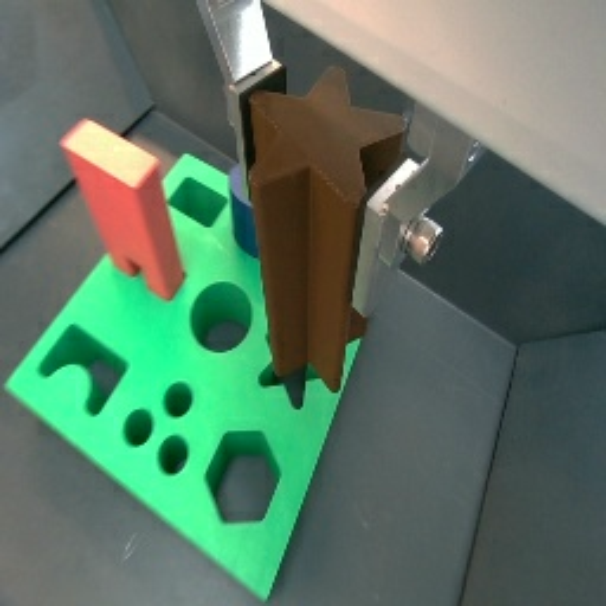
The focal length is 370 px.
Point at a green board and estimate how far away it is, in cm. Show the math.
Position in the image: (166, 398)
Edge pixels: (95, 268), (321, 451)
Apparent size = √((321 - 95)² + (451 - 268)²) = 291 px
Actual size ≈ 22.8 cm
Distance = focal length × actual size / apparent size = 370 × 22.8 / 291 = 29.0 cm
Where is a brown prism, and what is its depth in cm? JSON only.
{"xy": [318, 155], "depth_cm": 11.8}
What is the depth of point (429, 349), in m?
0.371
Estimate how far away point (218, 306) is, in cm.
34.9
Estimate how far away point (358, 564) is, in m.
0.288
